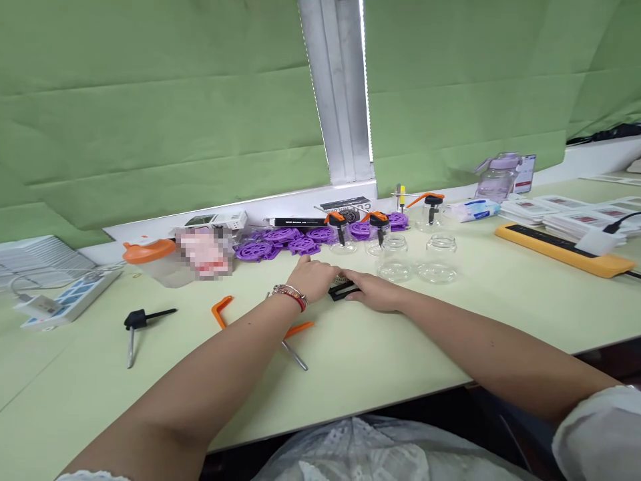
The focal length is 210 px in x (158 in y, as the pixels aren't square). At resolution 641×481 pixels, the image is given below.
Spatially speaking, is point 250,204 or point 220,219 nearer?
point 220,219

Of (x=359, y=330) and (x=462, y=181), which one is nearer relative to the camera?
(x=359, y=330)

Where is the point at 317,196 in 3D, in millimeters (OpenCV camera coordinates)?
(-8, -186, 689)

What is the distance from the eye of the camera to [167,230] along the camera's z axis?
23.32 inches

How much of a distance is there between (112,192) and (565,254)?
1009 millimetres

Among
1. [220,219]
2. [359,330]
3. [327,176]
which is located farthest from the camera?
[327,176]

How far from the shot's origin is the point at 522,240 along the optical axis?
44.0 cm

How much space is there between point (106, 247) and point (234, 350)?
28.86 inches

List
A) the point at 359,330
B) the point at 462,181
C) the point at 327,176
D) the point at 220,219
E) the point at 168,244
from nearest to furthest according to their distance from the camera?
the point at 359,330 < the point at 168,244 < the point at 220,219 < the point at 327,176 < the point at 462,181

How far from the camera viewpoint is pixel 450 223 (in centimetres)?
59.6

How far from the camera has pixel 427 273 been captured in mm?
415

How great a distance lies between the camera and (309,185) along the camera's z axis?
66.5 centimetres

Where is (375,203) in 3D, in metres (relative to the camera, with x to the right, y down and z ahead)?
(0.186, -0.164, 0.705)

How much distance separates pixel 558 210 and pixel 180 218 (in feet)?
3.231

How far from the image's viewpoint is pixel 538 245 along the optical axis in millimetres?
414

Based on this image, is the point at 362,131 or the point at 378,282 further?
the point at 362,131

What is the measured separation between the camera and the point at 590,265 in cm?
35.3

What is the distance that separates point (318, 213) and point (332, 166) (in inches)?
8.22

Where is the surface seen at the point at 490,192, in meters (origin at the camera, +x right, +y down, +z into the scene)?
(0.538, -0.203, 0.643)

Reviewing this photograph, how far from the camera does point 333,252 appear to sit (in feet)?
1.823

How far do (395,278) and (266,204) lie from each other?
0.482m

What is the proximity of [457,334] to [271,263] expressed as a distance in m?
0.442

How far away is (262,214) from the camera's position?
0.688m
